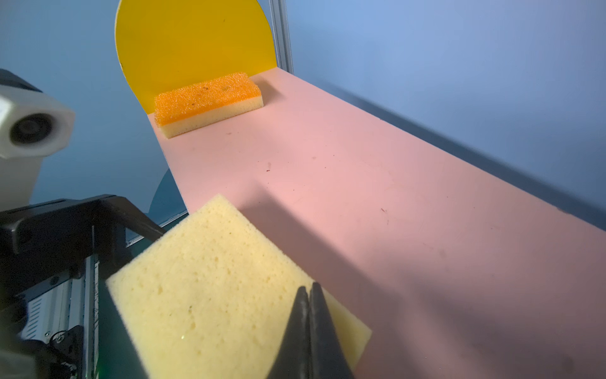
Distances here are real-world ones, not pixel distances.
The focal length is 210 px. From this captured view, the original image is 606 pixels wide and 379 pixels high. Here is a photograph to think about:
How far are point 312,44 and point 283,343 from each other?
2.000 ft

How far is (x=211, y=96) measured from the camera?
0.251 meters

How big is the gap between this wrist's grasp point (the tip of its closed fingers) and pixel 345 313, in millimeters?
21

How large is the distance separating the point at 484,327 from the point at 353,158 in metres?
0.131

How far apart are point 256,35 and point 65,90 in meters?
0.457

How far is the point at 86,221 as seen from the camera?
6.48 inches

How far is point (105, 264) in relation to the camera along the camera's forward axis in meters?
0.183

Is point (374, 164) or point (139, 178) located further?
point (139, 178)

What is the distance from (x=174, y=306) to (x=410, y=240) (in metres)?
0.136

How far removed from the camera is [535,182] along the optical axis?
0.305 m

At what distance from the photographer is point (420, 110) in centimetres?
39.5

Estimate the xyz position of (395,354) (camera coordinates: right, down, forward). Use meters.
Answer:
(0.043, 0.080, 0.101)

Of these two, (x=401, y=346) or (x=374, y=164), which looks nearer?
(x=401, y=346)

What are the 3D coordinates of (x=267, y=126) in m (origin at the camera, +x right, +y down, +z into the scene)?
(-0.043, -0.050, 0.239)

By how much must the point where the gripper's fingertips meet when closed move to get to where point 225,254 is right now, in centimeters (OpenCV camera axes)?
(-4.1, -1.1, 1.7)

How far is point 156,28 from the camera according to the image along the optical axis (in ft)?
0.782

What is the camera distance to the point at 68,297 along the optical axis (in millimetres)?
537

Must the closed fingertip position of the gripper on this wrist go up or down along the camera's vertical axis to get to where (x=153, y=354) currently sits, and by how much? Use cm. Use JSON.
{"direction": "down", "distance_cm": 1.9}

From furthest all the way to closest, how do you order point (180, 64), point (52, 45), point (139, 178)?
1. point (139, 178)
2. point (52, 45)
3. point (180, 64)

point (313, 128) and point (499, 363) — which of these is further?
point (313, 128)

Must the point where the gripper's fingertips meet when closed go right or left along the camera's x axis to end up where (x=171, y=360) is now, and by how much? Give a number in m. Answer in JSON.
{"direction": "left", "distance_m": 0.053}

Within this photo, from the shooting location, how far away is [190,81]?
11.15 inches

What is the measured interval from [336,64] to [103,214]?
503 millimetres

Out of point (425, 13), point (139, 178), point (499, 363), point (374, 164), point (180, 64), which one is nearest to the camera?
point (499, 363)

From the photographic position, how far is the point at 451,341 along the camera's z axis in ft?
0.340

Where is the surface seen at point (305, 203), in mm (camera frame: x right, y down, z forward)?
(0, 21, 163)

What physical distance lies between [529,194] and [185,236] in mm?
234
